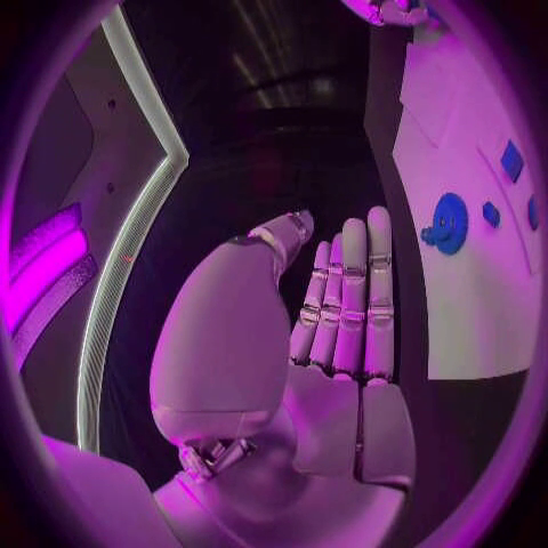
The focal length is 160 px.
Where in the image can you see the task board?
(457, 228)

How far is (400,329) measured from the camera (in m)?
0.268

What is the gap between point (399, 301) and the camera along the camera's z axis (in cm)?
29.0
